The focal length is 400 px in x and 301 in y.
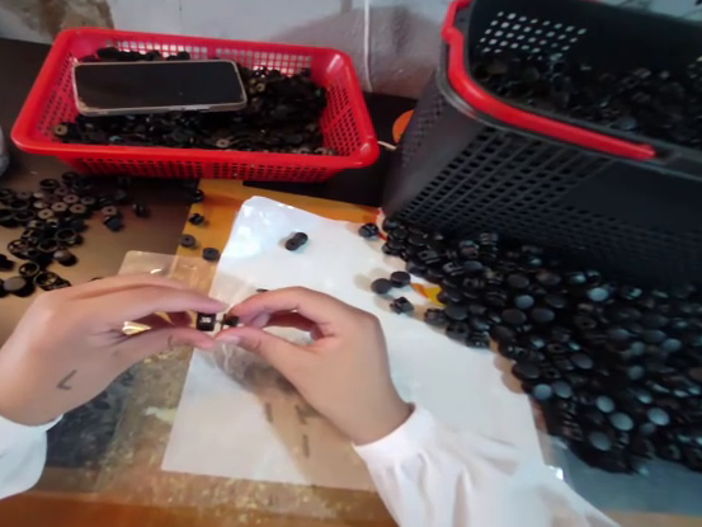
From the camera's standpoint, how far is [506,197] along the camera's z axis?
13.01 inches

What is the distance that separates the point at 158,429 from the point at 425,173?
31.9cm

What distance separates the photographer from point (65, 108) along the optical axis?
0.323 metres

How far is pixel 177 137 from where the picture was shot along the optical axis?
1.129 ft

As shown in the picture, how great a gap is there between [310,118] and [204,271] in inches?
10.72

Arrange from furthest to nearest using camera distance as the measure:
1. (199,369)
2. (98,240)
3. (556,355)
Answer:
(556,355) → (98,240) → (199,369)

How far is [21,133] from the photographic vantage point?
265mm

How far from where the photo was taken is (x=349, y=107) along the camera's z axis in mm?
404

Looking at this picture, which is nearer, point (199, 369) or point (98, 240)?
point (199, 369)

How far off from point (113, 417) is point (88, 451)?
2.8cm

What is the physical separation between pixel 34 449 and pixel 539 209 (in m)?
0.388

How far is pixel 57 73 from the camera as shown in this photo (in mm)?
313

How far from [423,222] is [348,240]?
73 mm

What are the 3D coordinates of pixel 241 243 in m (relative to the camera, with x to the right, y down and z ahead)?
(-0.095, -0.023, 0.337)

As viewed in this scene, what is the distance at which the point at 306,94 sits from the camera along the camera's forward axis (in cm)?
44.1

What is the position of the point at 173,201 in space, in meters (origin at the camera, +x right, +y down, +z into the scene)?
(-0.169, -0.078, 0.354)

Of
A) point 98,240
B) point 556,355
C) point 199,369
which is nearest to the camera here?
point 199,369

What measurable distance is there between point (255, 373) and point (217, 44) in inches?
17.44

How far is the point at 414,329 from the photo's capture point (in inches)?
13.87

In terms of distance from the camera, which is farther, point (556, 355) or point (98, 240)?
point (556, 355)

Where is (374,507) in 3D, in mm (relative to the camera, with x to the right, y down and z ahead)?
(13, 209, 277)

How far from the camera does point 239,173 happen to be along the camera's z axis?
0.366m
